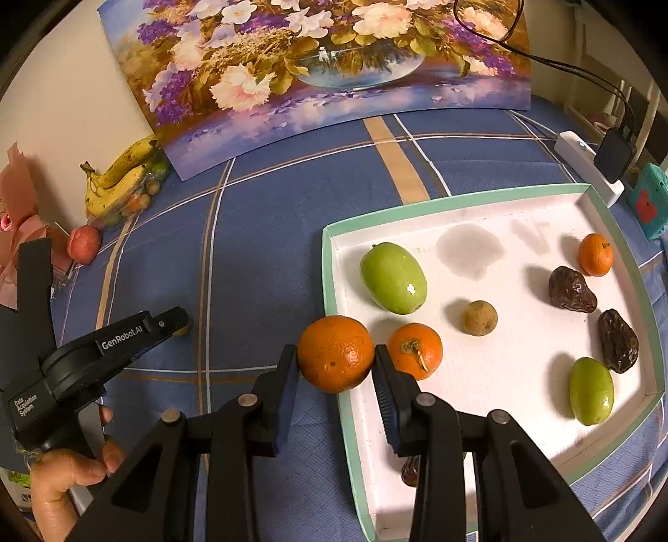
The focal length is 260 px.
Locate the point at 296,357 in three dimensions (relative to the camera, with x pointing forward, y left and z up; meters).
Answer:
(0.107, 0.016, -0.031)

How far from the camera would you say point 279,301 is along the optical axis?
0.204 metres

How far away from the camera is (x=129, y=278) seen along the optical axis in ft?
0.885

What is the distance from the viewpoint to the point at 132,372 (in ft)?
0.685

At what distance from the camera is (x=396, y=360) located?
0.457ft

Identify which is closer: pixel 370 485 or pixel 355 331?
pixel 355 331

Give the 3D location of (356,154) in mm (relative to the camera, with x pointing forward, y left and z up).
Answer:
(258, -26, 146)

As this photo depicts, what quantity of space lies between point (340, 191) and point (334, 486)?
0.820ft

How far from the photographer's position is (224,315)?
211mm

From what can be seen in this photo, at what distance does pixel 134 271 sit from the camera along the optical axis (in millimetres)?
272

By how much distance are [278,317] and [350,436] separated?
0.351 feet

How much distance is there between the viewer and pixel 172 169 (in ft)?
1.220

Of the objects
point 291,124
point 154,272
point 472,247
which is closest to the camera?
point 472,247

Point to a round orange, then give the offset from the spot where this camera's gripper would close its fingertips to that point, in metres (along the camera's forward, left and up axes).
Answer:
(335, 353), offset (-0.027, 0.000, 0.009)

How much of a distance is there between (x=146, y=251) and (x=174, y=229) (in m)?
0.056

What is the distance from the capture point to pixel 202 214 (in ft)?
0.904

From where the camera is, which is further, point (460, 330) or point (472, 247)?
point (472, 247)

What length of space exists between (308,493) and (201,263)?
0.233 metres
